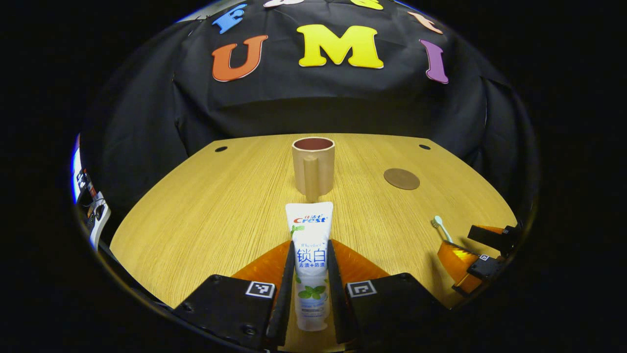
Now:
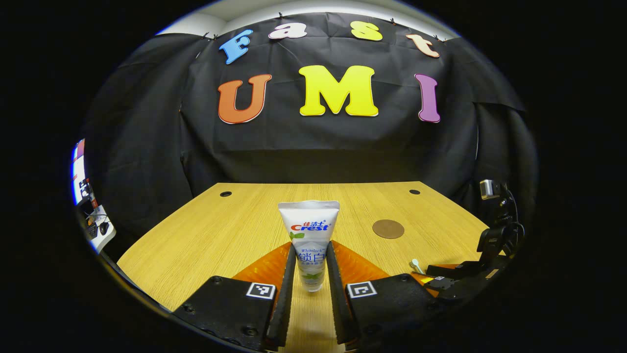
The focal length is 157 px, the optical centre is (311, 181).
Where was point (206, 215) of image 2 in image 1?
[199, 172]
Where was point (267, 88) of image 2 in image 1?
[263, 46]
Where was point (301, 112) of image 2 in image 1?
[301, 63]
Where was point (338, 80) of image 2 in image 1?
[339, 36]
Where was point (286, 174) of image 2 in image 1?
[286, 126]
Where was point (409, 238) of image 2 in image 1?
[426, 191]
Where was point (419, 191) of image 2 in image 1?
[429, 147]
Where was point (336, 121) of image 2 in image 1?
[339, 71]
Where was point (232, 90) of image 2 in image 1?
[226, 53]
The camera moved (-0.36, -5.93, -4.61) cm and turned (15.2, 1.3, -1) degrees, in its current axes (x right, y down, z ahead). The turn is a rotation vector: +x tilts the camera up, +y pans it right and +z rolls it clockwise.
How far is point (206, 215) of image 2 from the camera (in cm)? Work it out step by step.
Same point in image 1: (199, 172)
Lens distortion: too large to triangulate
Depth by eye ≈ 39.3 cm
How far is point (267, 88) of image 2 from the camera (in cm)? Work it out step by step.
Same point in image 1: (263, 46)
Lens distortion: too large to triangulate
Depth by eye ≈ 59.1 cm
